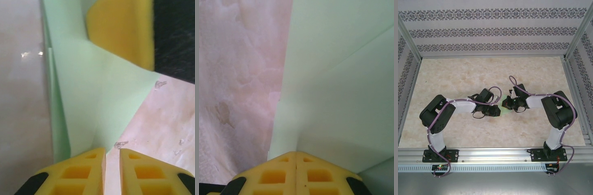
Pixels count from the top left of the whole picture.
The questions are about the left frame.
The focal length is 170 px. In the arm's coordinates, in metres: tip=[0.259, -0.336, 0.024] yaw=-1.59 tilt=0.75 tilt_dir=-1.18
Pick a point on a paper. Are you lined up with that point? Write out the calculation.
Paper: pixel (89, 86)
Spot straight below the gripper: (103, 149)
Gap right in the image ≈ -0.009 m
Gap up in the image ≈ 0.040 m
Image right, in the arm's axes = (cos(yaw), sin(yaw)) = (cos(-1.59), sin(-1.59)) = (-0.019, -1.000)
Image up, in the arm's axes = (-sin(yaw), cos(yaw)) = (1.000, -0.019)
Move = gap right × image right + gap up × image up = -0.009 × (-0.019, -1.000) + 0.040 × (1.000, -0.019) = (0.040, 0.008) m
Goal = tip + move = (0.259, -0.336) + (0.040, 0.008) = (0.299, -0.328) m
Length of the move = √(0.040² + 0.008²) = 0.041 m
Lined up (within 0.02 m)? 0.041 ≥ 0.02, so no
